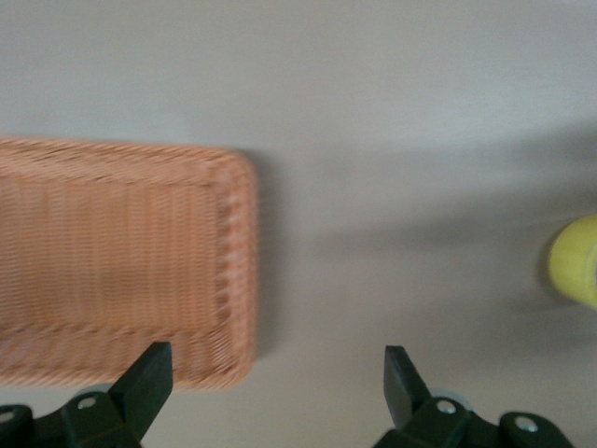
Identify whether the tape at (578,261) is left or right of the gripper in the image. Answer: Right.
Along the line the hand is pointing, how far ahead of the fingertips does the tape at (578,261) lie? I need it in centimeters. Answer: 22.5 cm.
